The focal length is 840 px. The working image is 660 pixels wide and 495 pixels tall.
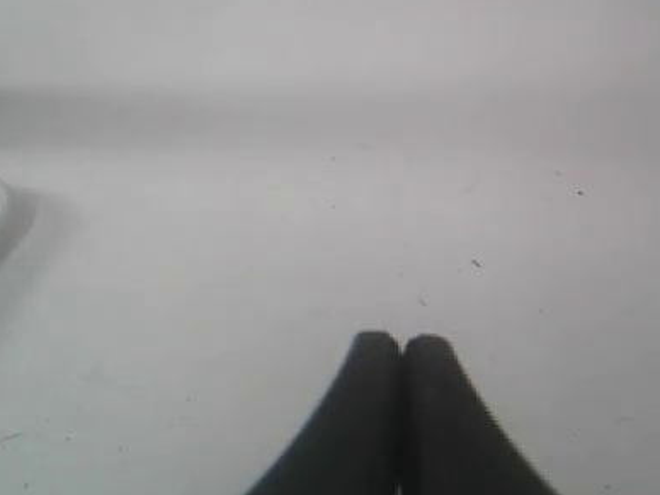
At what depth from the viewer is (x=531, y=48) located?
528 millimetres

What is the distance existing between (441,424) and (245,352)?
0.251m

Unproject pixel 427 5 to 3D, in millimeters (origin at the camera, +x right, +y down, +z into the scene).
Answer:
(69, -170, 577)

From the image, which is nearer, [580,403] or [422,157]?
[580,403]

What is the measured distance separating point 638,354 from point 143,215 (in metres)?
0.229

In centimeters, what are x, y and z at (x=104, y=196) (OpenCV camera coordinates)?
(-10.7, -2.5, 41.3)

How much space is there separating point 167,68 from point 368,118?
5.15 inches

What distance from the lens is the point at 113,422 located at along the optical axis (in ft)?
1.032

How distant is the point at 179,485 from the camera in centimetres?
29.4

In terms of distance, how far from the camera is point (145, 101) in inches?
18.86

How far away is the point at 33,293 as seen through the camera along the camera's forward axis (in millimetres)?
365

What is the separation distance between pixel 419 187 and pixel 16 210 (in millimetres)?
190

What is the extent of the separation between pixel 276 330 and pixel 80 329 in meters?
0.077

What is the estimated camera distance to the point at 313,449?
0.086 metres

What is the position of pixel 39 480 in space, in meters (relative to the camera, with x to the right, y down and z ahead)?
(-0.095, 0.076, 0.298)

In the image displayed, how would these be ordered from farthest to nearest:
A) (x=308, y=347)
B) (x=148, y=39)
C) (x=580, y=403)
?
(x=148, y=39) > (x=308, y=347) > (x=580, y=403)

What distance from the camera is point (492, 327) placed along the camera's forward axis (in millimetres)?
343

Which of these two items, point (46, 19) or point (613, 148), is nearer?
point (613, 148)

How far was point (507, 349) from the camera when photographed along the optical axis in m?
0.335

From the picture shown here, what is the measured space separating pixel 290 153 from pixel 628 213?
0.174m

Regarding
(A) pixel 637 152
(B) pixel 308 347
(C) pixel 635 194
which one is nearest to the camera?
(B) pixel 308 347

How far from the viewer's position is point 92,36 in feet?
1.773
